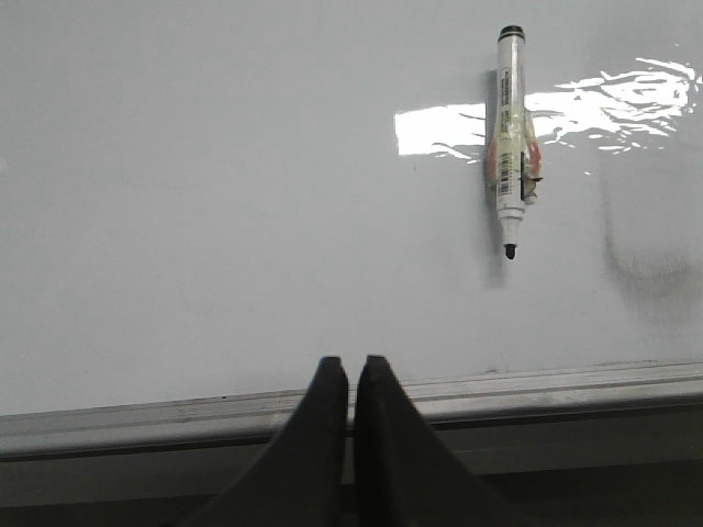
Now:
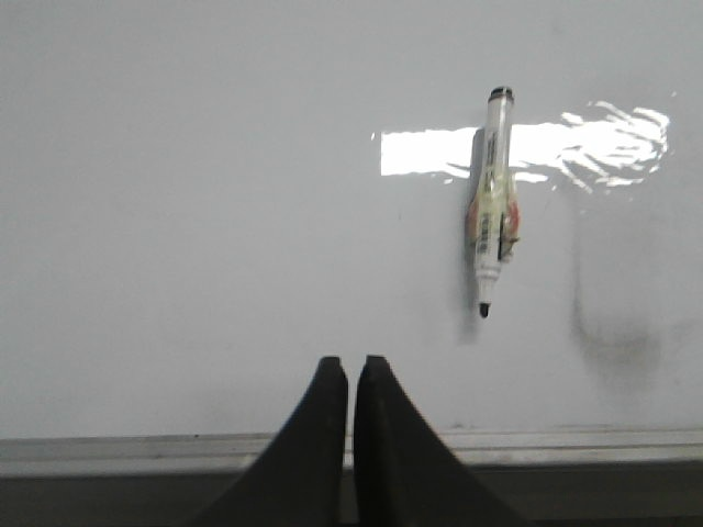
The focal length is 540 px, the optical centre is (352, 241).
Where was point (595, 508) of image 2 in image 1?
[647, 454]
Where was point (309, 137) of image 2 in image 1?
[318, 99]
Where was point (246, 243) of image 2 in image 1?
[262, 206]
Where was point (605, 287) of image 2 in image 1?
[638, 221]
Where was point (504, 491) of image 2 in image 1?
[547, 437]
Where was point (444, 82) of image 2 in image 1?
[452, 33]
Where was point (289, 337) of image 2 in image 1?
[311, 295]
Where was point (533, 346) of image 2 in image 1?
[565, 286]
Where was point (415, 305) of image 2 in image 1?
[439, 254]
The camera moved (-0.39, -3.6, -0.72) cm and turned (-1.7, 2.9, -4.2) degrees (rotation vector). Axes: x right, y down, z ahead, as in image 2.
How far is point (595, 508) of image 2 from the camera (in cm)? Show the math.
In image 1: (647, 454)
Lens distortion: small
With the camera's turn undone = (647, 454) rotated by (1.7, -2.9, 4.2) degrees = (594, 450)
Disparity in y = 450 - 508 = -58 px
Pixels from centre = 450 - 241 = 209 px
Depth = (focal length · move down - pixels from centre · move ahead) / disparity = (540 · (-3.6) - 209 · (-0.72)) / (-58) = (-1944 - (-150.48)) / (-58) = -1793.52 / (-58) = 30.9 cm
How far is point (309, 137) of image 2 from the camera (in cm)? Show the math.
In image 1: (318, 99)
Lens distortion: small
With the camera's turn undone = (318, 99) rotated by (1.7, -2.9, 4.2) degrees = (301, 78)
Disparity in y = 78 - 137 = -59 px
Pixels from centre = 78 - 241 = -163 px
Depth = (focal length · move down - pixels from centre · move ahead) / disparity = (540 · (-3.6) - (-163) · (-0.72)) / (-59) = (-1944 - 117.36) / (-59) = -2061.36 / (-59) = 34.9 cm
